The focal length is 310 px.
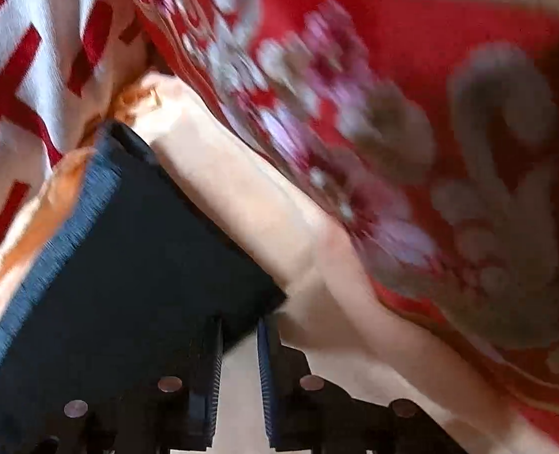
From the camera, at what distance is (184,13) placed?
8.2cm

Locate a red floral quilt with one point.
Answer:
(471, 116)

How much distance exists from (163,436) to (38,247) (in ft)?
0.750

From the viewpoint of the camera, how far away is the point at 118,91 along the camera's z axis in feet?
0.710

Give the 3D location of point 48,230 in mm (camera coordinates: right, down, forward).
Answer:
(-185, 0, 201)

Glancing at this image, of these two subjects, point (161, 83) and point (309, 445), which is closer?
point (309, 445)

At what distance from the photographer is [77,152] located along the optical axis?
0.678 feet

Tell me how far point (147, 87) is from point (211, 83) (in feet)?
0.492

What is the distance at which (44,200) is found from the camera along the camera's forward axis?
19.3cm

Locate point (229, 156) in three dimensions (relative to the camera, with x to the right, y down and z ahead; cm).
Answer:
(-3.0, -4.3, 18.7)

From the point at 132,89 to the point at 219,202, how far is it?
0.453 feet

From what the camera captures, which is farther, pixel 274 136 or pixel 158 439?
pixel 274 136

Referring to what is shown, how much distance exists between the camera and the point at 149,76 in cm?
21.5

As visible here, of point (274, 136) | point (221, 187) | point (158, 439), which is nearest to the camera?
point (158, 439)

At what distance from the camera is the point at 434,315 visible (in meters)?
0.087

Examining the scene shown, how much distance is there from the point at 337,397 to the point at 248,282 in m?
0.085

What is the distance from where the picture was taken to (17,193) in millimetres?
198

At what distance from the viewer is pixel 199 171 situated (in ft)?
0.628
